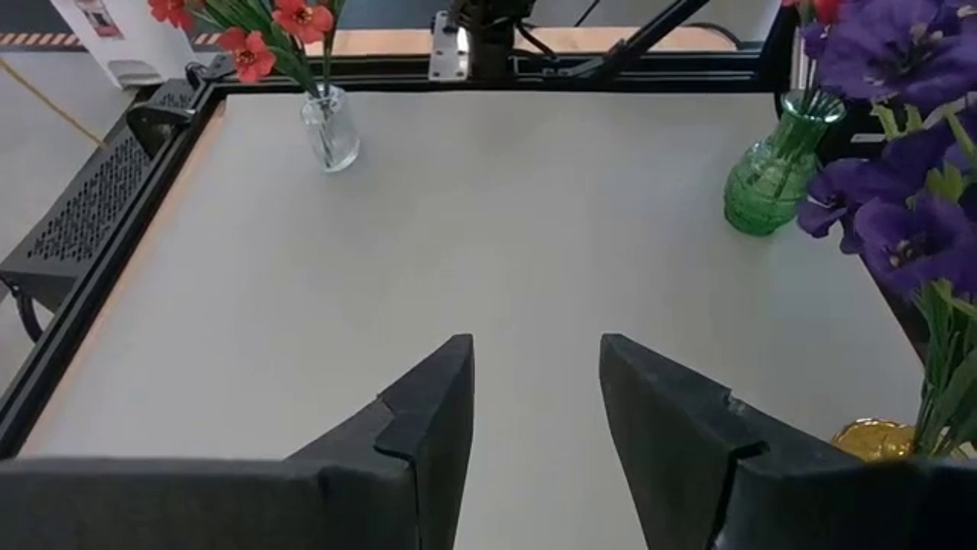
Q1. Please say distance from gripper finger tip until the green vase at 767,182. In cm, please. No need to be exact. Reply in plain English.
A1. The green vase at 767,182 lies roughly 42 centimeters from the fingertips.

